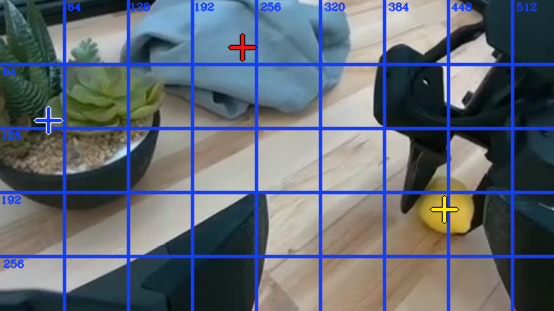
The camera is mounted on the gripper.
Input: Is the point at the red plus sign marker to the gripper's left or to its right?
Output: left
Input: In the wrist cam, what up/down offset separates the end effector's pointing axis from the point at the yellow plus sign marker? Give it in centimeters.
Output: 11.2 down
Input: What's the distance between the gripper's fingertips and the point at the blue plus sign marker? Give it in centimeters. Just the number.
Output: 22.4
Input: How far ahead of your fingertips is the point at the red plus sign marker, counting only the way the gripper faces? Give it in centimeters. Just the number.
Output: 28.2
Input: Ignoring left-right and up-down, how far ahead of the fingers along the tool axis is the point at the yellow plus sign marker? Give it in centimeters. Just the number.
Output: 19.5
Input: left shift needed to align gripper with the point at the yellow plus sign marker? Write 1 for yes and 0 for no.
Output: 0
